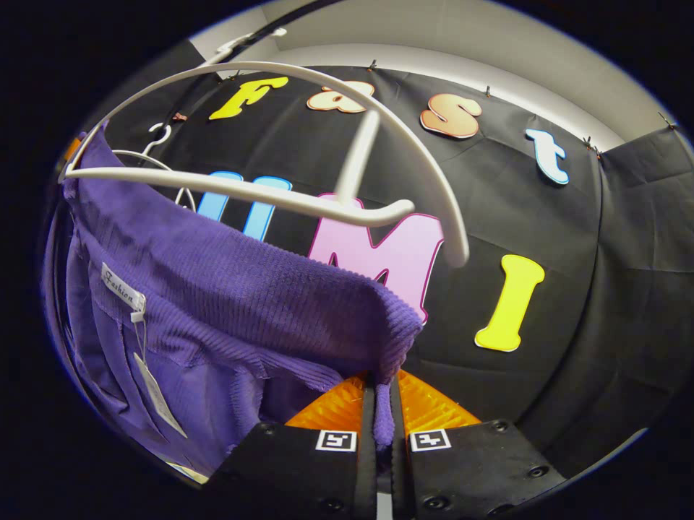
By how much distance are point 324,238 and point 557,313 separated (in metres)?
0.72

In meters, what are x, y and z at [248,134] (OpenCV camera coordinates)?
(-0.354, -0.479, 0.632)

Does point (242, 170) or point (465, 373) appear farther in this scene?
point (242, 170)

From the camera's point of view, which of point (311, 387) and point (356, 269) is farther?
point (356, 269)

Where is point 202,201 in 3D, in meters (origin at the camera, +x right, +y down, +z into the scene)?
(-0.458, -0.204, 0.604)

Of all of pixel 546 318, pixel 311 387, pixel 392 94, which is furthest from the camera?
pixel 392 94

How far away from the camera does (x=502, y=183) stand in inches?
20.56

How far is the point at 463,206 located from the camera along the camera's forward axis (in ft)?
1.74

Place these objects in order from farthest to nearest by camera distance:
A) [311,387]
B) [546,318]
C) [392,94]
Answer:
[392,94] > [546,318] > [311,387]

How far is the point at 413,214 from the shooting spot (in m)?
0.53

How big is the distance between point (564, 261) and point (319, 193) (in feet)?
2.52

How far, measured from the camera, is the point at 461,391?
0.47 m

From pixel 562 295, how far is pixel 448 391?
1.571 feet

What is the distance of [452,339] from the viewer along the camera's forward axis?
0.49m

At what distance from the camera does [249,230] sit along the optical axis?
0.58 metres

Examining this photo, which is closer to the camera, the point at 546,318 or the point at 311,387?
the point at 311,387

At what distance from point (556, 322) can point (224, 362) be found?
2.616 ft

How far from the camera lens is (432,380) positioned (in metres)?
0.48

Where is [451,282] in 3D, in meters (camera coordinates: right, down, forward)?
(0.247, 0.060, 0.510)

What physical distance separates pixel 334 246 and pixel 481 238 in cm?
37.1

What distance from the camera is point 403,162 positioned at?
1.844ft

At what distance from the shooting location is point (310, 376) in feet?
0.46

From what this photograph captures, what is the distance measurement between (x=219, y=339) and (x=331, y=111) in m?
0.77
